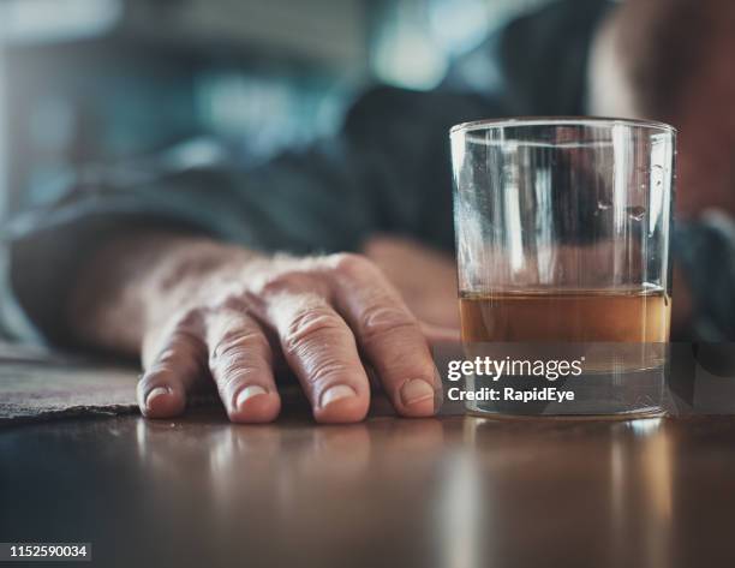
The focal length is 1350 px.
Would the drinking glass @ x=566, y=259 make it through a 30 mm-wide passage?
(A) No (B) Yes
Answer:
A
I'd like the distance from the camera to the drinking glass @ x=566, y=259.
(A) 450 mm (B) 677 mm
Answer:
A
